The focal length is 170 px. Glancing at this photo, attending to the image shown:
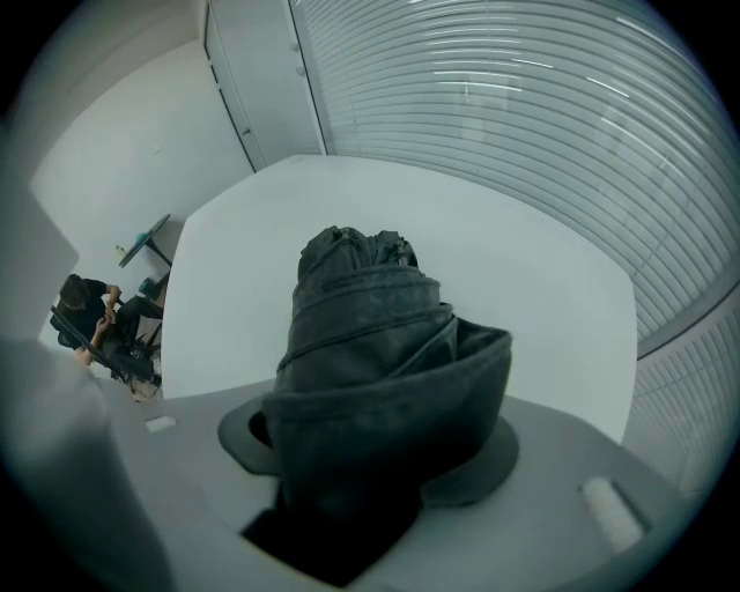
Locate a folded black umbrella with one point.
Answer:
(363,301)

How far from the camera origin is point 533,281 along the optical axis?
181 millimetres

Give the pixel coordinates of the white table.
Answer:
[510, 266]

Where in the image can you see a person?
(90, 318)
